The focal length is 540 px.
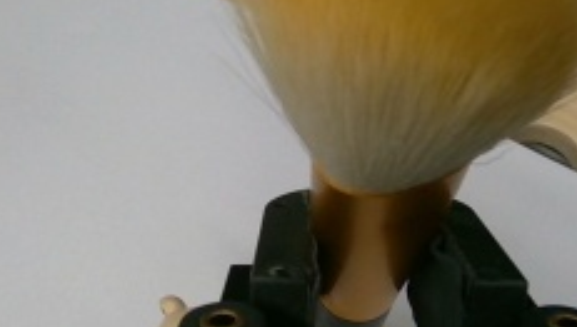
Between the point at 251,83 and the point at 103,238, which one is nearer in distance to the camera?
the point at 103,238

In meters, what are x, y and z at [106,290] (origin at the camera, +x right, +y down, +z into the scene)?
(-0.099, 0.070, 0.296)

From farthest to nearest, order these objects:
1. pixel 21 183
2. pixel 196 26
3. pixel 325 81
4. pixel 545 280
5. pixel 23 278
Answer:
pixel 196 26, pixel 21 183, pixel 23 278, pixel 545 280, pixel 325 81

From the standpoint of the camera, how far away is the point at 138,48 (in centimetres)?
38.9

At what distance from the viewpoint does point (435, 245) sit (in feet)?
0.29

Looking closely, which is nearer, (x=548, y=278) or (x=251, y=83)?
(x=548, y=278)

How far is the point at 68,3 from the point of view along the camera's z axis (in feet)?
1.40

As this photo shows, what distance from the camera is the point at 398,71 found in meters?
0.06

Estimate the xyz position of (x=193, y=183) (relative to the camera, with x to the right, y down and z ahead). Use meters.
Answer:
(-0.055, 0.012, 0.323)

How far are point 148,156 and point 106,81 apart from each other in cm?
7.5

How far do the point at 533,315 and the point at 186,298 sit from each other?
23.8 centimetres

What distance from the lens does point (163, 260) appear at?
0.30 m

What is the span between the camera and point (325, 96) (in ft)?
0.22

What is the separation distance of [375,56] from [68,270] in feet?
0.94

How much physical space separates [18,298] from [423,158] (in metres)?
0.30

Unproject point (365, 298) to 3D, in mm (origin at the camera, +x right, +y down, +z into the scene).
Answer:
(15, 26, 101)

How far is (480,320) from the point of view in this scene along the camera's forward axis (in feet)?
0.24

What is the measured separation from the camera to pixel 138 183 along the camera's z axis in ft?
1.08

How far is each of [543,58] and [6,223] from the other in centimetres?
33.7

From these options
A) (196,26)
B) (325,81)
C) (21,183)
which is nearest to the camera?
(325,81)

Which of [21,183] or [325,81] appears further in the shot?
[21,183]

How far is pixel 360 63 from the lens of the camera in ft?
0.20

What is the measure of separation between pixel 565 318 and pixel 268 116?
28.1 cm
